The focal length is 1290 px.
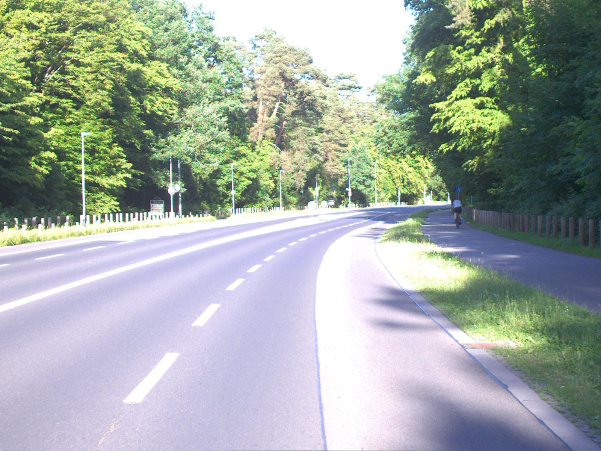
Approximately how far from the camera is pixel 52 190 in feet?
236

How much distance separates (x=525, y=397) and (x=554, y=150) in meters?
37.7

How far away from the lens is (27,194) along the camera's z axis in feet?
226

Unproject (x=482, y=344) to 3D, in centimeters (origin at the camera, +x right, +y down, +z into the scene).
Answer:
(200, 130, 1415)

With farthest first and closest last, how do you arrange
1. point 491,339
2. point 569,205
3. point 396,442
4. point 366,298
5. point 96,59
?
1. point 96,59
2. point 569,205
3. point 366,298
4. point 491,339
5. point 396,442

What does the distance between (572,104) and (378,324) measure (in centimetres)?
3284

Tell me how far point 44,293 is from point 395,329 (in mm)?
7588

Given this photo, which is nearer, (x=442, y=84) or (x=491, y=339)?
(x=491, y=339)

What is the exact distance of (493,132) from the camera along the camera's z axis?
2727 inches

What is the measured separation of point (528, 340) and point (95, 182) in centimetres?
5864

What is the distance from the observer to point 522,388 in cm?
1085

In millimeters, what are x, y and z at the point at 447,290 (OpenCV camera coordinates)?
(2499, 1094, 21817)

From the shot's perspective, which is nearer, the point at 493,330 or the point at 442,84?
the point at 493,330

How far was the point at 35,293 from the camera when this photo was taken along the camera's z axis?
69.1 ft

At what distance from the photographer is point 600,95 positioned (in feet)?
139

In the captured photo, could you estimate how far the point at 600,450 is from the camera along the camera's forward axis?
8209 mm

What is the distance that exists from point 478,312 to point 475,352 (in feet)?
13.1

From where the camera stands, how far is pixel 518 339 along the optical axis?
14377mm

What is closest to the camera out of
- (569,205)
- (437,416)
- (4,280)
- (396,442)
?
(396,442)

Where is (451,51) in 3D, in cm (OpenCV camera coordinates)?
(811, -928, 6897)

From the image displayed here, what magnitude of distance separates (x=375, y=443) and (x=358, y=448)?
25 centimetres

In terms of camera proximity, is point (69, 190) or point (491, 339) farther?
point (69, 190)

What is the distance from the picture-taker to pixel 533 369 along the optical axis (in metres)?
11.8
